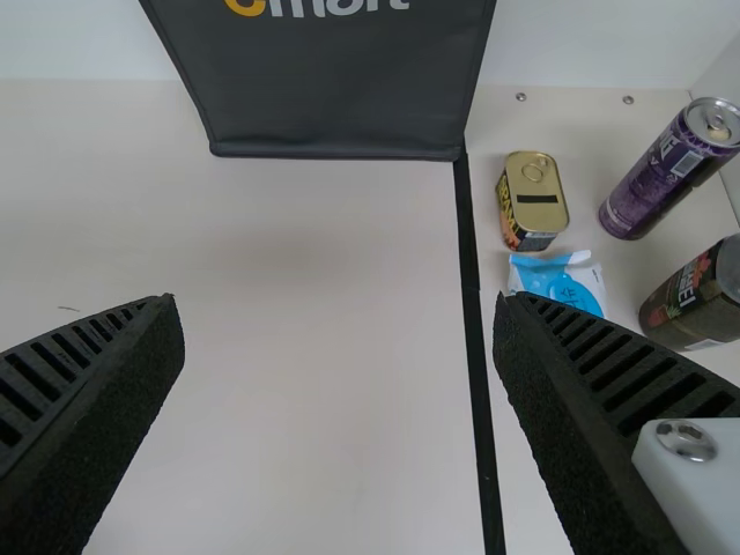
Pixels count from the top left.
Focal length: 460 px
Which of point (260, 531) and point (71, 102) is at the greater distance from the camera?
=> point (71, 102)
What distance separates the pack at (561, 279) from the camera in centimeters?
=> 42.2
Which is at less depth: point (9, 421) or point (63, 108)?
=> point (9, 421)
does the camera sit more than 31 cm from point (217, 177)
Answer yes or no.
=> Yes.
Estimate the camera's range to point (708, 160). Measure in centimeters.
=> 37.5
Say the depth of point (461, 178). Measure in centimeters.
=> 53.2
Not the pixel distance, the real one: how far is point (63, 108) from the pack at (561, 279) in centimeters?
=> 62.3
